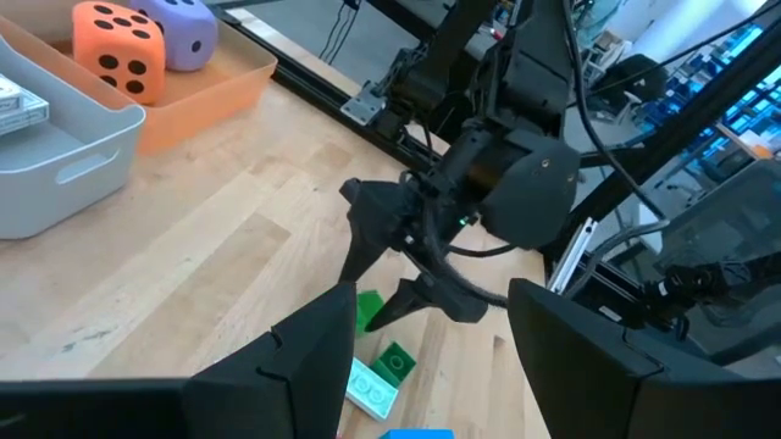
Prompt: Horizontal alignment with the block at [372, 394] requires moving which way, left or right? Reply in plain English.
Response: The answer is left.

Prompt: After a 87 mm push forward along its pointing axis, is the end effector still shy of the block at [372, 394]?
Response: Yes.

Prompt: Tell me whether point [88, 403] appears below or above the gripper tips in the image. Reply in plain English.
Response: Point [88, 403] appears below the gripper tips in the image.

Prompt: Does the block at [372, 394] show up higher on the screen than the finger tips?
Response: No.

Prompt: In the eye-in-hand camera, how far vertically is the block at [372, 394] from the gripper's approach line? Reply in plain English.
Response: Approximately 209 mm down.

